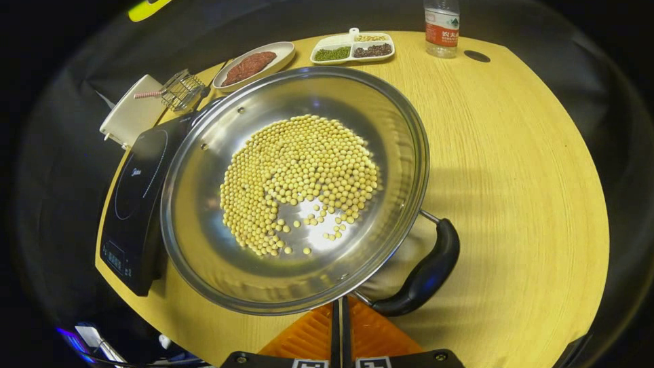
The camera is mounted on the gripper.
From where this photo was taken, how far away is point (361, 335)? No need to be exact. ~8 centimetres
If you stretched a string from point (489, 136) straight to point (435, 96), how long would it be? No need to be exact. ~10 centimetres
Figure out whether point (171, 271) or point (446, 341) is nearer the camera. Point (446, 341)
